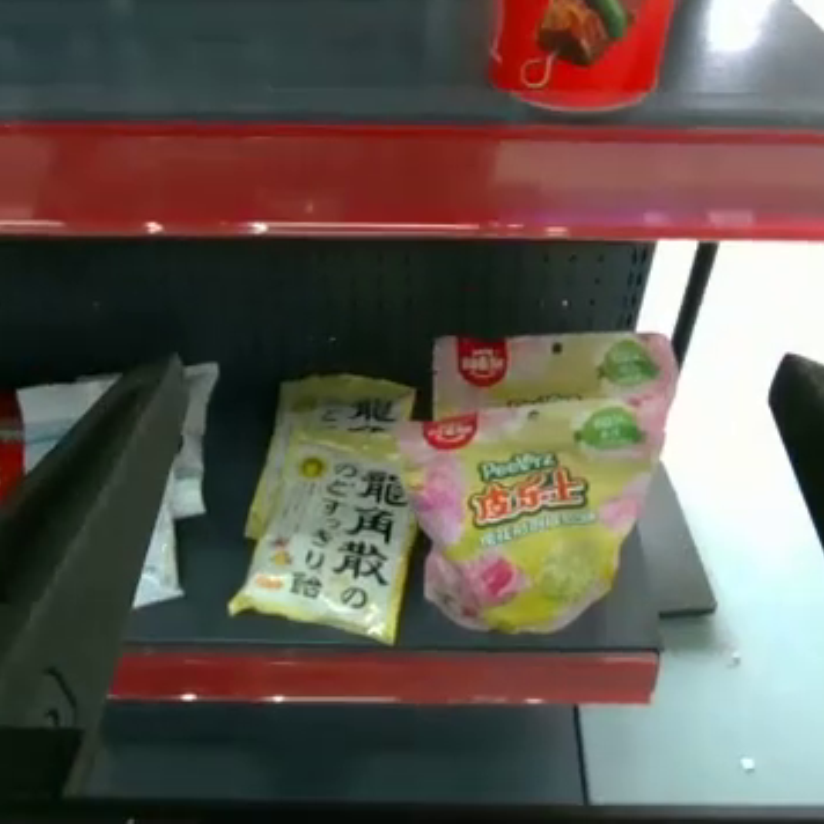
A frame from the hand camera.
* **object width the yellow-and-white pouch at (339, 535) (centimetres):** 12
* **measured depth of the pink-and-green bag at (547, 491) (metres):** 0.52
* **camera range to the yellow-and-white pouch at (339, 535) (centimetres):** 63
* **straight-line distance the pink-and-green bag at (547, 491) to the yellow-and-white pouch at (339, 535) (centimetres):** 20
